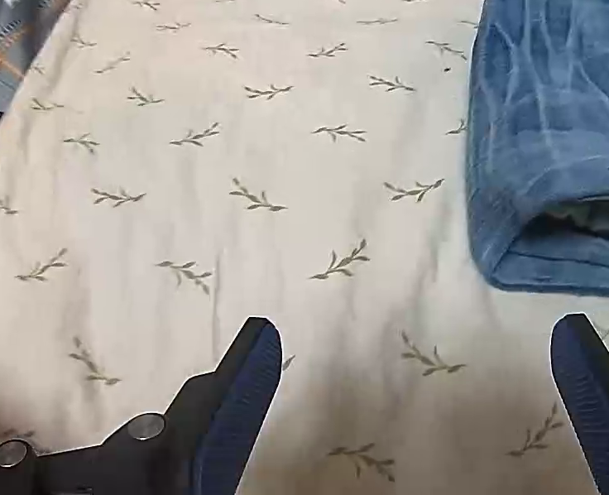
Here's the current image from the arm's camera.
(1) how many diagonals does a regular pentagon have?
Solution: a regular pentagon has five diagonals.
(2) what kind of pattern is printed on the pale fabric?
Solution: it has small green leafy sprigs scattered all over it.
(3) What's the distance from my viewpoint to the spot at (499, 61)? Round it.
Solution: 28 centimeters
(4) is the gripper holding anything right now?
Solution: no, nothing between its jaws
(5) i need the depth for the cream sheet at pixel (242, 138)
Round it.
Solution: 32 centimeters
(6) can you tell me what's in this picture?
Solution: an open gripper with dark jaws is over a cream sheet with a leafy print, and a folded piece of blue fabric lies on the right.
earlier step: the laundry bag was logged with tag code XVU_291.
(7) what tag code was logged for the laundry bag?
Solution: XVU_291
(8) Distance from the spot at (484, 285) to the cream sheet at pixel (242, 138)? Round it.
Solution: 17 centimeters
